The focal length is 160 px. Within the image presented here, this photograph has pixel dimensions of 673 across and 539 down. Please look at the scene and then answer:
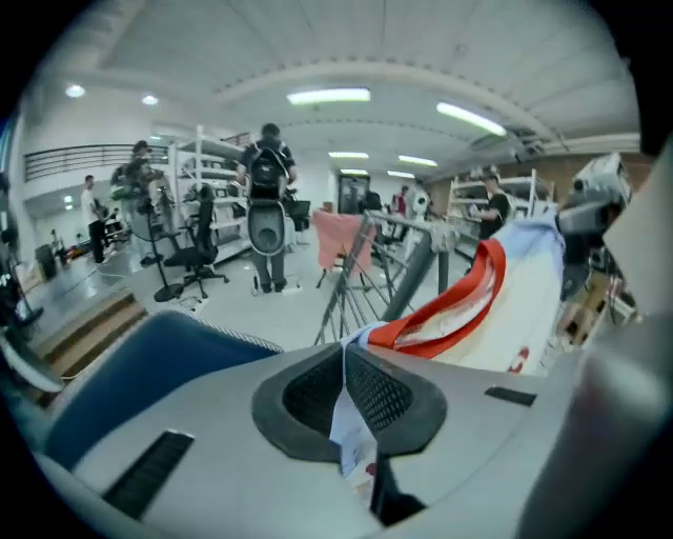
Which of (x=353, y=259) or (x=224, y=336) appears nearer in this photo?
(x=224, y=336)

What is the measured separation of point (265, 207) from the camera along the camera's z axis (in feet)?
4.017

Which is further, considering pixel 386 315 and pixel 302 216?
pixel 302 216

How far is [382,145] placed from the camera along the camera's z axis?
4090 mm

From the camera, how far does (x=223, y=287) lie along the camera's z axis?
1.615m

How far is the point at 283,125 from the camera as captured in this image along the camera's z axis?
2.982 meters

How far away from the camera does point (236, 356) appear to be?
0.207 metres

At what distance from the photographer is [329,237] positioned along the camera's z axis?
5.029 feet

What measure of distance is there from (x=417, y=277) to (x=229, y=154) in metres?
3.337

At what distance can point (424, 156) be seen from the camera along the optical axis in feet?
14.079

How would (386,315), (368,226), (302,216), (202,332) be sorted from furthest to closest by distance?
(302,216) → (368,226) → (386,315) → (202,332)

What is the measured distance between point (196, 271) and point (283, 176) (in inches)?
58.97

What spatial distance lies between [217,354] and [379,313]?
1432 mm

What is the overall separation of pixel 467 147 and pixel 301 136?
178.51 inches

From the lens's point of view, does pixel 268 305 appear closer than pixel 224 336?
No

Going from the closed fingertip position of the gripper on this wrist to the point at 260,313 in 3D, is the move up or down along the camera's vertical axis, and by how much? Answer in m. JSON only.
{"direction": "down", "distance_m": 0.356}

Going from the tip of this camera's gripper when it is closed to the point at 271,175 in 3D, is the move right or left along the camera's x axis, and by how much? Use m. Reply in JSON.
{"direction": "left", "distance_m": 0.573}

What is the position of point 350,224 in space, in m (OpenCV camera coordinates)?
(0.097, -0.387, 1.369)

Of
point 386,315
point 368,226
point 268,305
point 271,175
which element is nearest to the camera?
point 386,315

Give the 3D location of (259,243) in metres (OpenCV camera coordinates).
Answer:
(-0.667, -0.206, 1.223)

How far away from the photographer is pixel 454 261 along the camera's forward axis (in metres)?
3.072

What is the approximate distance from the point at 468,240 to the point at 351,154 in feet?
13.457

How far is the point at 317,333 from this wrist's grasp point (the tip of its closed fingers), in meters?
1.204

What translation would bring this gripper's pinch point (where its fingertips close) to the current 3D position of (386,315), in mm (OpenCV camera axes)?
(113, 68, 283)

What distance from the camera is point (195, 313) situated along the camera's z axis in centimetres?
113.9

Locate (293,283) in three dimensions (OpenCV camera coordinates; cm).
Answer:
(-55.0, 18.3, 185.6)

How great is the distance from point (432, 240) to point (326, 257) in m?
1.346
